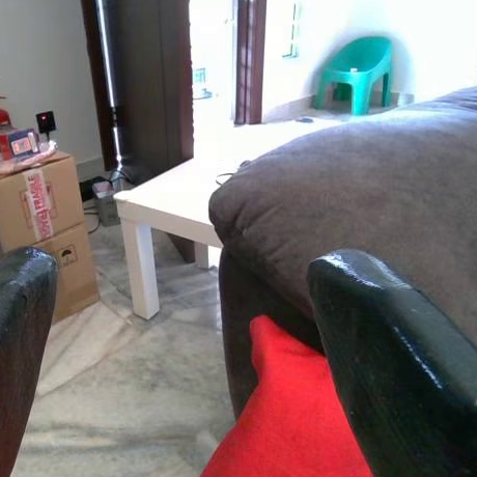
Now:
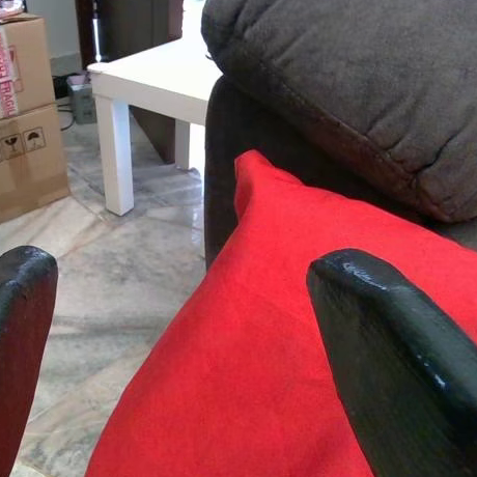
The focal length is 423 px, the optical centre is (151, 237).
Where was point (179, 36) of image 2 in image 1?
[191, 156]
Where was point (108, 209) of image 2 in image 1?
[135, 314]
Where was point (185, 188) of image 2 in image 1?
[206, 287]
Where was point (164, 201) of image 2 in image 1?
[187, 302]
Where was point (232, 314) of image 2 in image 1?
[249, 476]
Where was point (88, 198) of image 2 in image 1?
[117, 302]
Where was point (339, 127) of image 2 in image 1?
hidden
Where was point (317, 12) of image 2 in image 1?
[296, 227]
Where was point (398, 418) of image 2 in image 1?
on the gripper
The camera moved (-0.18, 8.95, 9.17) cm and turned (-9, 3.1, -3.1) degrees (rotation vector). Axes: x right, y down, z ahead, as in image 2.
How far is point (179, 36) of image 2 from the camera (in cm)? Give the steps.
In image 1: (191, 156)
Lens distortion: small
Corrected for the turn = (191, 156) rotated by (9, -3.1, 3.1) degrees = (176, 87)
Disparity in y = 87 - 36 = 51 px
Pixels from centre = 87 - 237 = -150 px
Depth = (focal length · move down - pixels from centre · move ahead) / disparity = (423 · 8.95 - (-150) · 9.17) / 51 = (3785.85 - (-1375.5)) / 51 = 5161.35 / 51 = 101.2 cm
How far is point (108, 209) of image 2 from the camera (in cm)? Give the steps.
In image 1: (135, 314)
Lens distortion: small
Corrected for the turn = (135, 314) rotated by (9, -3.1, 3.1) degrees = (110, 245)
Disparity in y = 245 - 209 = 36 px
Pixels from centre = 245 - 237 = 8 px
Depth = (focal length · move down - pixels from centre · move ahead) / disparity = (423 · 8.95 - 8 · 9.17) / 36 = (3785.85 - 73.36) / 36 = 3712.49 / 36 = 103.1 cm
